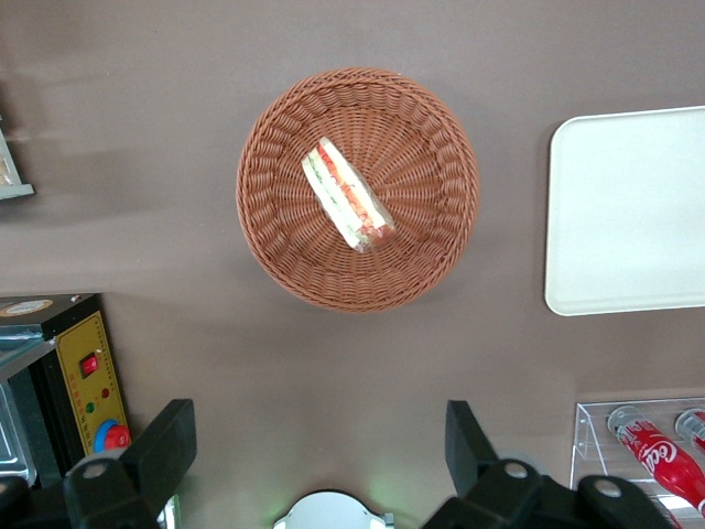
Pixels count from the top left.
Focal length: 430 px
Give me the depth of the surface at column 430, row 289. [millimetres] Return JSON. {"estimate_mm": 541}
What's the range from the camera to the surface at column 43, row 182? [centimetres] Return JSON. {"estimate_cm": 57}
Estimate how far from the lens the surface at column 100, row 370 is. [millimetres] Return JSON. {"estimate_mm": 597}
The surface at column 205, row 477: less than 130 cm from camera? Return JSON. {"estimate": true}
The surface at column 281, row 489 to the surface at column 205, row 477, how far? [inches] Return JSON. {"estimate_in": 5}
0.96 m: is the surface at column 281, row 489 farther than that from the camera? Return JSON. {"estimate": false}
